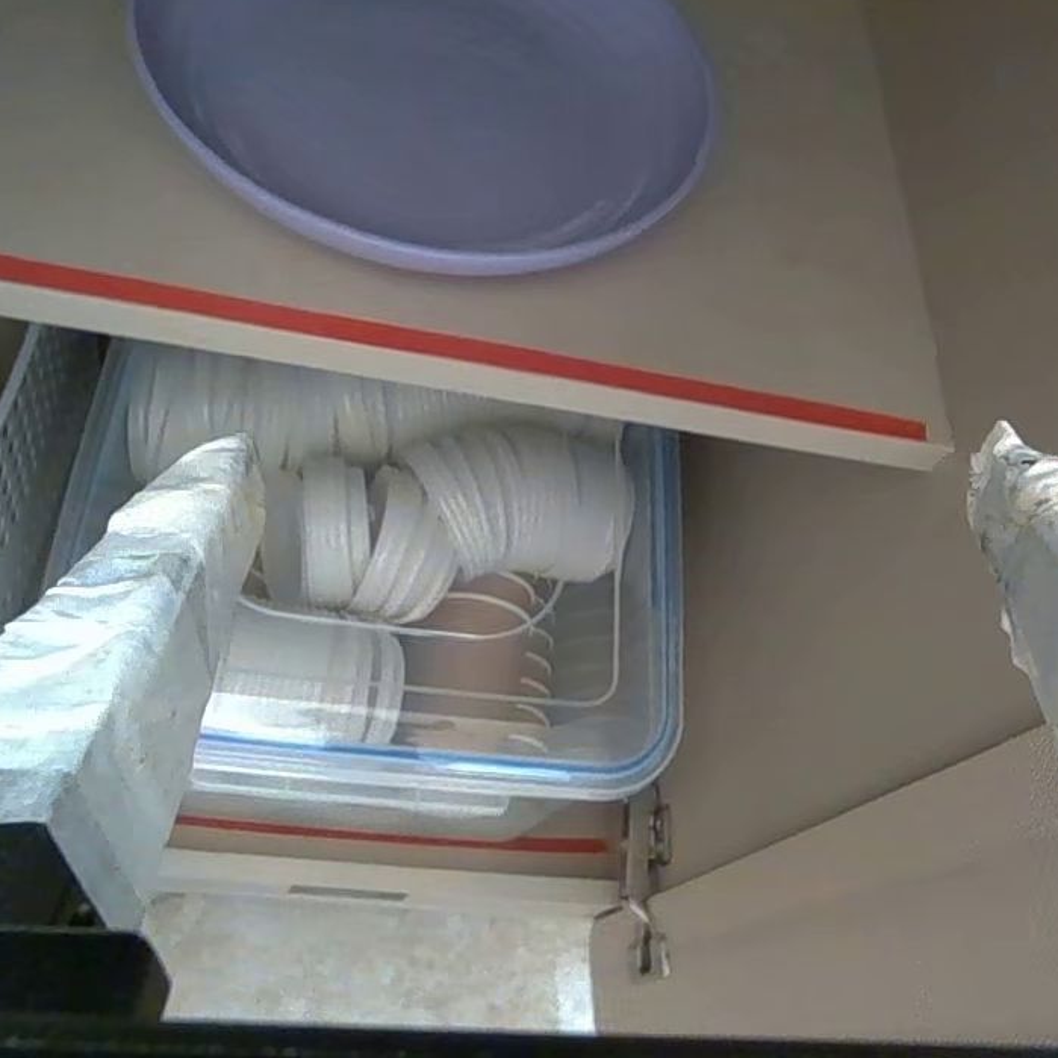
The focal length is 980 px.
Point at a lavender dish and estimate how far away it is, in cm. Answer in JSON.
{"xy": [423, 114], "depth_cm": 34.5}
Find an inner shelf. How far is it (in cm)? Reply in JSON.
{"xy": [789, 348], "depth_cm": 33.9}
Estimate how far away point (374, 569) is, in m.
0.502
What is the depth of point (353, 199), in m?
0.311
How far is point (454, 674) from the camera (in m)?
0.492
